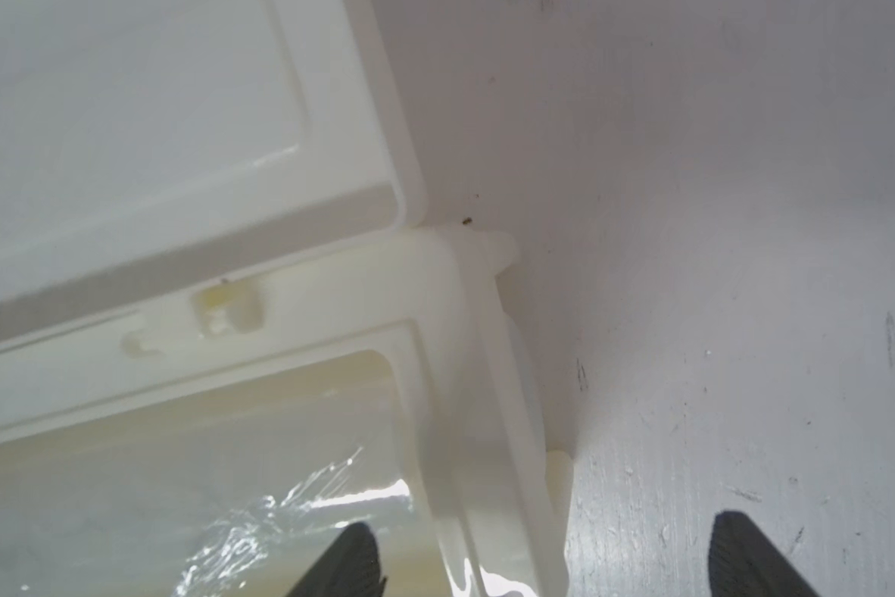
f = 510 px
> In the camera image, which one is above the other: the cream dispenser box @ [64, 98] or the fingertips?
the cream dispenser box @ [64, 98]
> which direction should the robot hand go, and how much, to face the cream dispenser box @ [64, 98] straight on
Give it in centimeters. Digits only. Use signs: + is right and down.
-13.2, -5.8
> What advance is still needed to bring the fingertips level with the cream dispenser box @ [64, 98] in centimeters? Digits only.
9.0
